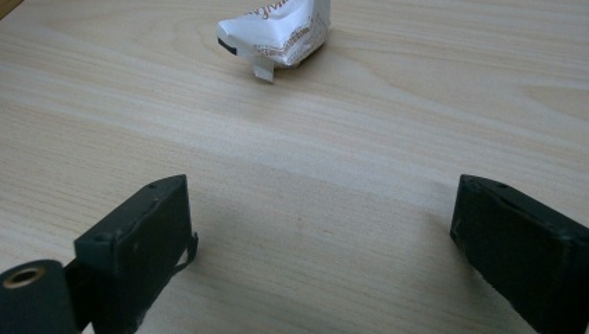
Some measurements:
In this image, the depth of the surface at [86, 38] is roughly 159 mm.
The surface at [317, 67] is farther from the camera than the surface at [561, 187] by 33 mm.
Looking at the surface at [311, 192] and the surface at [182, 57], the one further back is the surface at [182, 57].
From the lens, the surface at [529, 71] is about 132 mm away.
